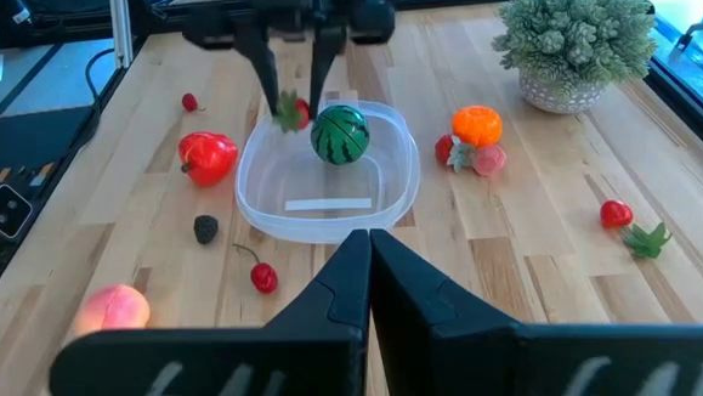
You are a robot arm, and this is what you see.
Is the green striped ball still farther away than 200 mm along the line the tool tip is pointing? Yes.
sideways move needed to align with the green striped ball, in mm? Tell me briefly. Looks like 9 mm left.
